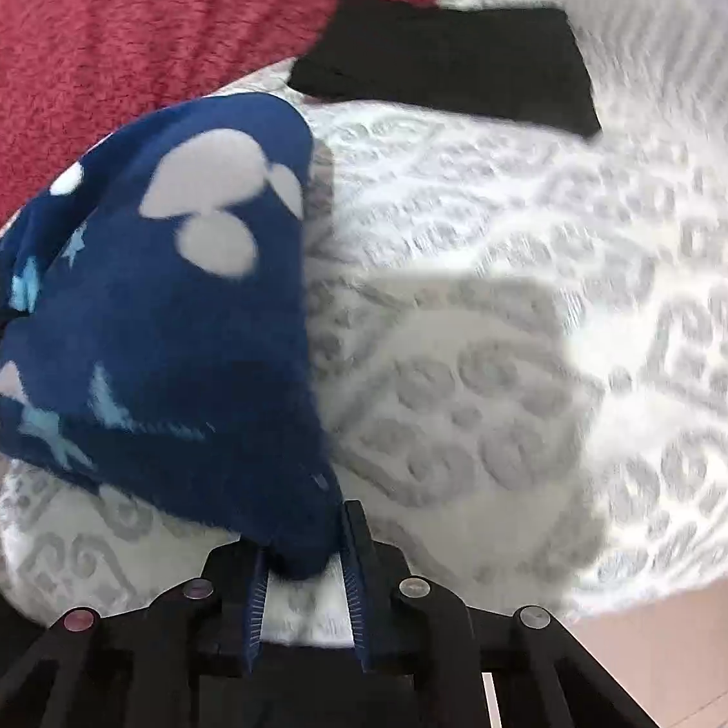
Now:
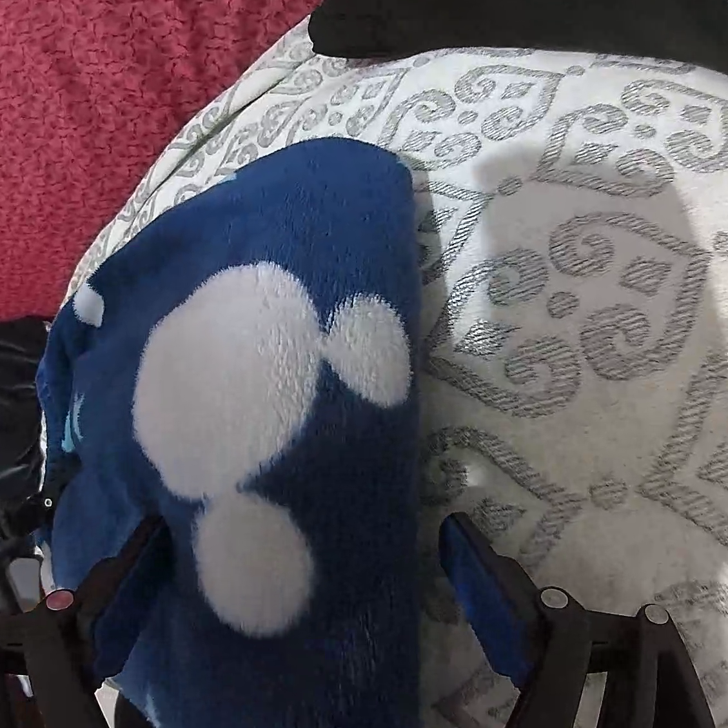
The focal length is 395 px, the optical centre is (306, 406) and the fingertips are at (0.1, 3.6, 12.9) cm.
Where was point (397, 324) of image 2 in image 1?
[300, 191]
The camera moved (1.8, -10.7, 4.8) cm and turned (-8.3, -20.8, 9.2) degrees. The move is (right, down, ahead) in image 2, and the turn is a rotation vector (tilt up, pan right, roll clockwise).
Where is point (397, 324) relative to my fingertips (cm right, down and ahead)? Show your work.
Match in image 1: (300, 191)
Lens distortion: too large to triangulate
Depth by eye ≈ 11.6 cm
Right of the camera ≈ 2.8 cm
Down from the camera ≈ -2.5 cm
From the fingertips = (right, down, depth) - fingertips = (2.8, -2.5, 11.6) - (0.1, 3.6, 12.9) = (2.7, -6.1, -1.3) cm
If I closed now, would that point be between the fingertips? no
